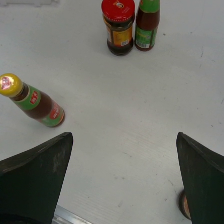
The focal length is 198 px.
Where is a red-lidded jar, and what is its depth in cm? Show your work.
Location: (118, 24)
Edges: (105, 23), (132, 23)
Size in pixels = 132 − 105 = 27 px
True size ≈ 5.7 cm
Distance from the camera = focal length × true size ÷ size in pixels = 198 × 5.7 ÷ 27 = 41.8 cm
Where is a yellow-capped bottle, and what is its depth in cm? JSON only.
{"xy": [31, 99], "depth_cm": 31.7}
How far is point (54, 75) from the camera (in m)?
0.483
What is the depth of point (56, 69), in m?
0.487
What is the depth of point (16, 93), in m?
0.280
